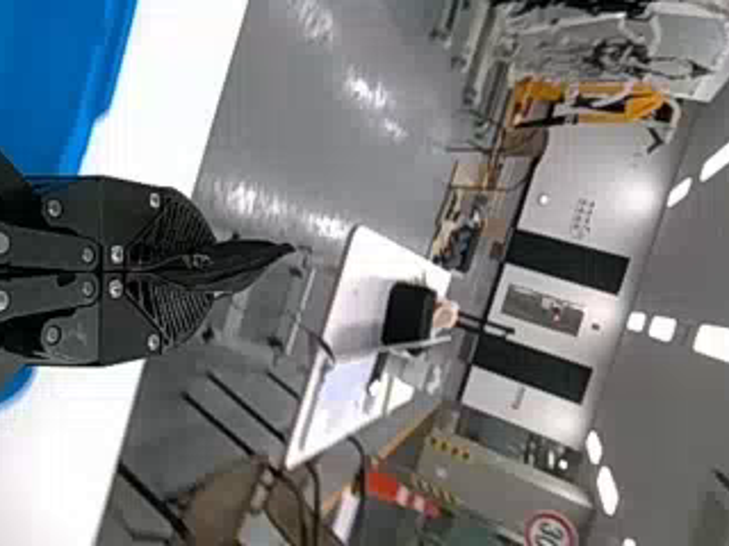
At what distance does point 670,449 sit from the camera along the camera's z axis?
4.833m

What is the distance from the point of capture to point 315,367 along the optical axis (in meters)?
1.138

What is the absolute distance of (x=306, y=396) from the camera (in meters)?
1.139

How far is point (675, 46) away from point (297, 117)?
17.917ft

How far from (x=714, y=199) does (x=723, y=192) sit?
260mm

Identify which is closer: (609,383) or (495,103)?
(495,103)

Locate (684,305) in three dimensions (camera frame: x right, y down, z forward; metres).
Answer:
(3.916, 0.405, 5.949)

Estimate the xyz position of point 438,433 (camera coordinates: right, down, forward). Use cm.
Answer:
(122.1, 265.2, 811.8)

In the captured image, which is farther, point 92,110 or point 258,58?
point 258,58

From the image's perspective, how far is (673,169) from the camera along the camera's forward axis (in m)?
8.464

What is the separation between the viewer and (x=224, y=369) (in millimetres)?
2101

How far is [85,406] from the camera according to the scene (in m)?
0.484

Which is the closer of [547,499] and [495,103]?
[495,103]

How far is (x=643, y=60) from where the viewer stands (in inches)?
131.89

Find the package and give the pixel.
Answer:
[249,265]

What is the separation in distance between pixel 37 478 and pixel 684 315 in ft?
22.319

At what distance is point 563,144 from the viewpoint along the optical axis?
30.162 ft

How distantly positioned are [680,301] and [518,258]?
3609 millimetres
